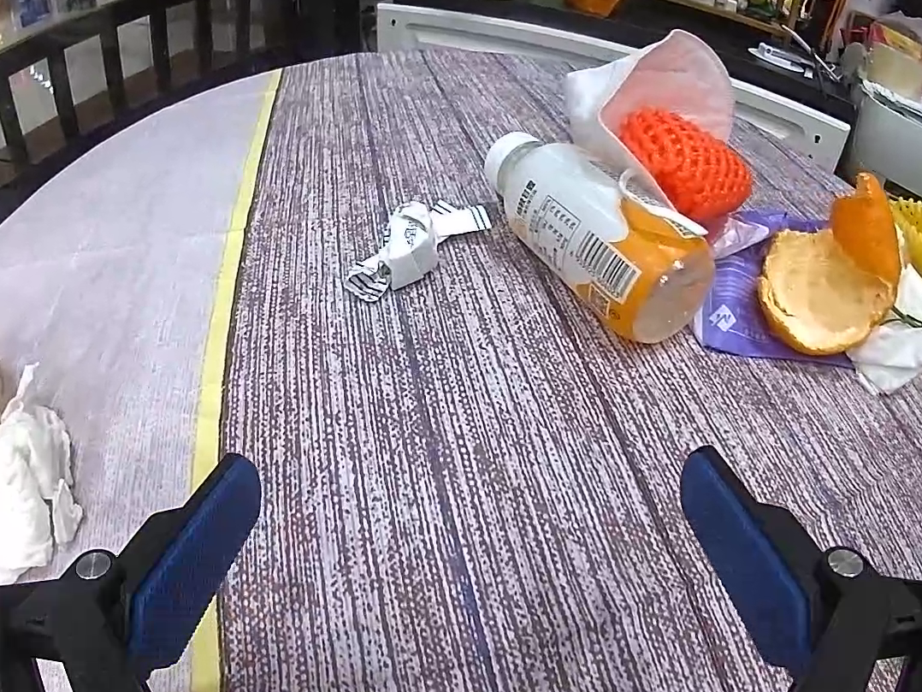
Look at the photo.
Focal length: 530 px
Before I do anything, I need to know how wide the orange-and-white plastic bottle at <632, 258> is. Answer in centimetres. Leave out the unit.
5.4
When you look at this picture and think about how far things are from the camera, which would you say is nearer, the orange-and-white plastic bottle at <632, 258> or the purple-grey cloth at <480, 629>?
purple-grey cloth
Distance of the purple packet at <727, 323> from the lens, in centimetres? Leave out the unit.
24.6
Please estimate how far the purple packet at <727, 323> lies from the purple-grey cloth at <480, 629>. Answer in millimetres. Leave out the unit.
188
